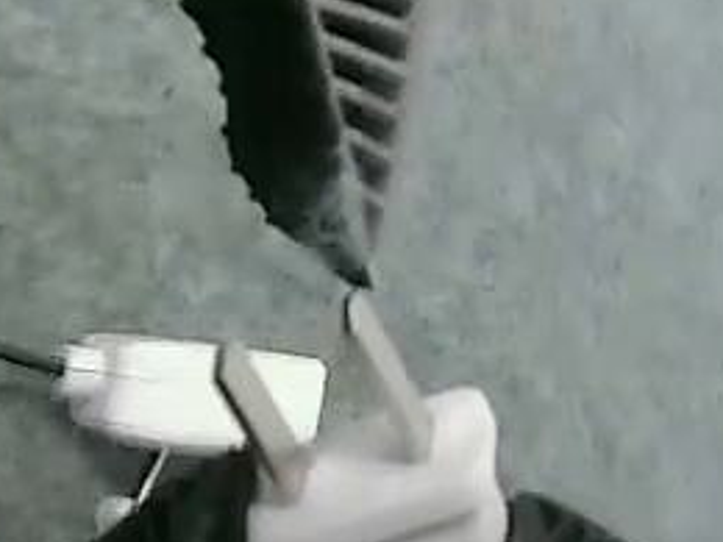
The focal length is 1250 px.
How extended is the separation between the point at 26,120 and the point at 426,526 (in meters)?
0.15

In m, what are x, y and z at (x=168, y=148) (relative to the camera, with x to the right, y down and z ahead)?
(-0.038, -0.024, 0.250)

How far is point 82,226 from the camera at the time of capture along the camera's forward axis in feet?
0.79

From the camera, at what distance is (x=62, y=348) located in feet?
0.78

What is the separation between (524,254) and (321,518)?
0.20m

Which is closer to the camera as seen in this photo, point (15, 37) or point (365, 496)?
point (365, 496)

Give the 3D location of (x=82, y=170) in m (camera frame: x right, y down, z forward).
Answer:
(-0.052, -0.019, 0.240)

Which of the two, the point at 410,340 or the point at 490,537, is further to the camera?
the point at 410,340

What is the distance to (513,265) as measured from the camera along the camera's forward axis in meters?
0.30

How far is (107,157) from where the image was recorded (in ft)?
0.80

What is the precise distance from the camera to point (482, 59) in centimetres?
29.6

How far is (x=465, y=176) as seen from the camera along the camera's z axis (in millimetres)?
292

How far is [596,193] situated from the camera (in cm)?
31.8

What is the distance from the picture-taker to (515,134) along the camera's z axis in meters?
0.30

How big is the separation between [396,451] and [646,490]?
0.23m

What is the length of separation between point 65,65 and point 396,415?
0.15 m

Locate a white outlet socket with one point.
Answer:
[159, 387]
